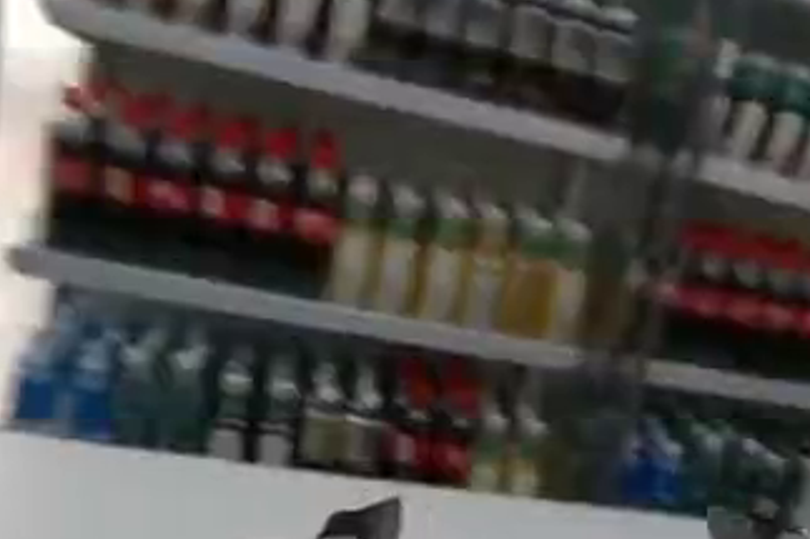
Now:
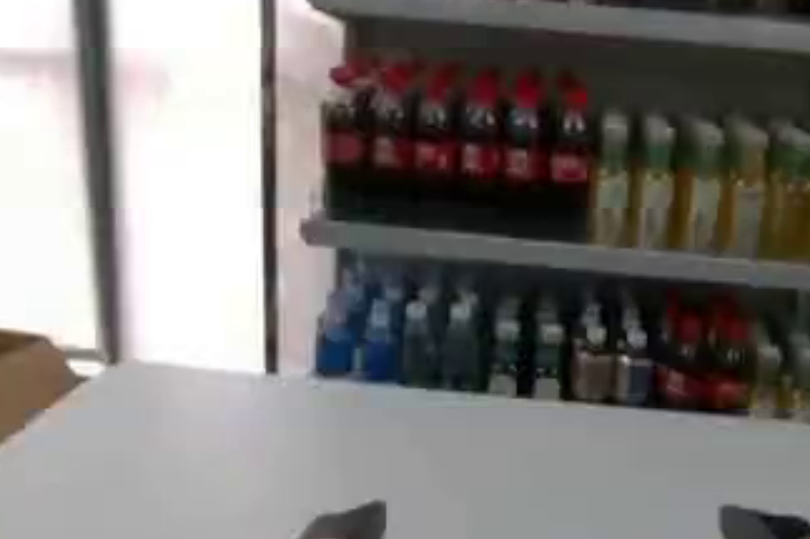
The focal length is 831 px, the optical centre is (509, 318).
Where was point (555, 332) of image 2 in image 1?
[287, 388]
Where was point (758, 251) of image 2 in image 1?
[491, 324]
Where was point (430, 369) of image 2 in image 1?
[144, 419]
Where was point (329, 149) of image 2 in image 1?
[53, 172]
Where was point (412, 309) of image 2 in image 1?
[132, 354]
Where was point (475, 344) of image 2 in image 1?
[199, 395]
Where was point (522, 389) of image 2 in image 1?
[249, 447]
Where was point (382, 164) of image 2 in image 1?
[112, 196]
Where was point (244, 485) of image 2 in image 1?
out of view
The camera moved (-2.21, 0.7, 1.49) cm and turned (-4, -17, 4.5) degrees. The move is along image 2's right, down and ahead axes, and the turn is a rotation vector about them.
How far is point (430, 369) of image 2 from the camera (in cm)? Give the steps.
Same point in image 1: (144, 419)
Lens distortion: small
Without the rotation = (144, 419) rotated by (4, 17, -4.5) degrees = (418, 371)
Disparity in x = 418 − 430 = -12 px
Pixels from centre = 418 − 509 = -91 px
Depth = (focal length × move right − pixels from centre × move ahead) / disparity = (831 × (-2.21) − (-91) × 1.49) / (-12) = (-1836.51 − (-135.59)) / (-12) = -1700.92 / (-12) = 141.7 cm
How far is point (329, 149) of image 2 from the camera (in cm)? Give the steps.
Same point in image 1: (53, 172)
Lens distortion: small
Without the rotation = (53, 172) rotated by (4, 17, -4.5) degrees = (322, 154)
Disparity in x = 322 − 329 = -7 px, too small to triangulate
Depth ≈ 130.5 cm
